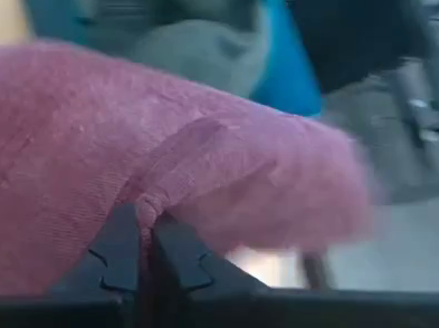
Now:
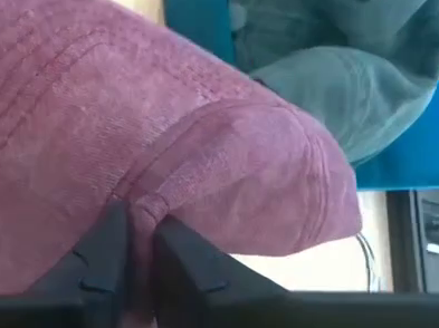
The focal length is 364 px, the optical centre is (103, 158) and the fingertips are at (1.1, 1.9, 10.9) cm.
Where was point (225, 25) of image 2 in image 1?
[74, 14]
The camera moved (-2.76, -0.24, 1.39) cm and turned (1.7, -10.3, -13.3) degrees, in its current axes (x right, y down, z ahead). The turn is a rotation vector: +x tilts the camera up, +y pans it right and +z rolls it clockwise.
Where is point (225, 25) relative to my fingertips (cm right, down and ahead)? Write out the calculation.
In image 1: (74, 14)
Lens distortion: small
Without the rotation = (74, 14) rotated by (-1.7, 10.3, 13.3) degrees = (172, 30)
Parallax in x = 172 - 225 = -53 px
Pixels from centre = 172 - 103 = 69 px
Depth = (focal length · move right - pixels from centre · move ahead) / parallax = (364 · (-2.76) - 69 · 1.39) / (-53) = (-1004.64 - 95.91) / (-53) = -1100.55 / (-53) = 20.8 cm
Right of the camera = (x - centre x) · depth / focal length = (225 - 103) · 20.8 / 364 = 7.0 cm
Down from the camera = (y - centre y) · depth / focal length = (25 - 158) · 20.8 / 364 = -7.6 cm
Offset = (right, down, depth) - fingertips = (7.0, -7.6, 20.8) - (1.1, 1.9, 10.9) = (5.9, -9.5, 9.9) cm
Between the fingers? no
